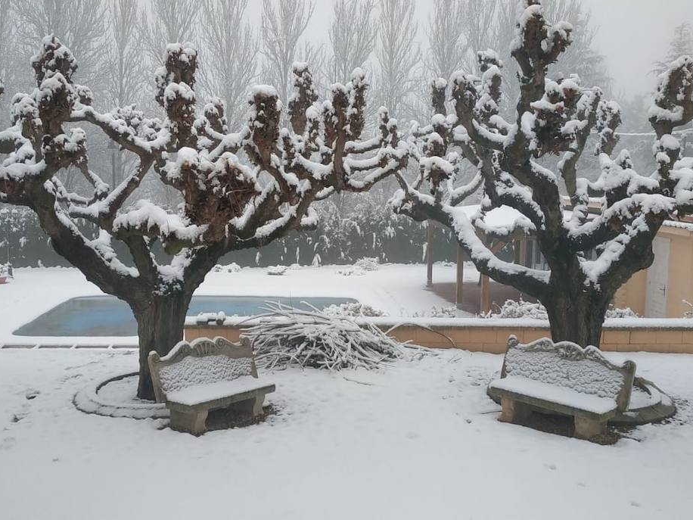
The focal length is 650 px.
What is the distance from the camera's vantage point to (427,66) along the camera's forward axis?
94.5 ft

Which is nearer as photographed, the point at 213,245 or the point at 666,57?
the point at 213,245

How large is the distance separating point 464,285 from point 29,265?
14342 millimetres

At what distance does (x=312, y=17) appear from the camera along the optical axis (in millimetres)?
29322

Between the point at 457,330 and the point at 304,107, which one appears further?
the point at 457,330

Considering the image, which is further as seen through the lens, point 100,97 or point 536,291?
point 100,97

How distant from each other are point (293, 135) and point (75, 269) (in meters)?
16.3

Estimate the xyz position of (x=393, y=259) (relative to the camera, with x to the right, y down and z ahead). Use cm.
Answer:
(168, -3, 2323)

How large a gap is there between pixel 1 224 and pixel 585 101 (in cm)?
1937

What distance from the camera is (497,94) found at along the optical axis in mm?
7983

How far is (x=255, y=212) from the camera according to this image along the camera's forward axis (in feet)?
20.8

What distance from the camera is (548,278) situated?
733 cm

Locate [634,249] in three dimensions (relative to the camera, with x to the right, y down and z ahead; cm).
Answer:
(294, -11, 672)

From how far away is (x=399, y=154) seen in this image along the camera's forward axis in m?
6.97

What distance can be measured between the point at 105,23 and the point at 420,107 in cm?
1414

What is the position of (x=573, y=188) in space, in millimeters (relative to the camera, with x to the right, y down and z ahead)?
(2691, -846, 7792)

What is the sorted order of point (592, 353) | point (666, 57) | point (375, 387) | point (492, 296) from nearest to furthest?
point (592, 353) → point (375, 387) → point (492, 296) → point (666, 57)

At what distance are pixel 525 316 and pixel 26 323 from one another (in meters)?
9.03

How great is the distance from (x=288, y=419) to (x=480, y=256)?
301 centimetres

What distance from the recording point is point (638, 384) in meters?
7.19

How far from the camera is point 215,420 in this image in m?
6.05

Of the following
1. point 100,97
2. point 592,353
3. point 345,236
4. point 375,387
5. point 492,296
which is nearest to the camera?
point 592,353

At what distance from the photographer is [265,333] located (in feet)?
28.1
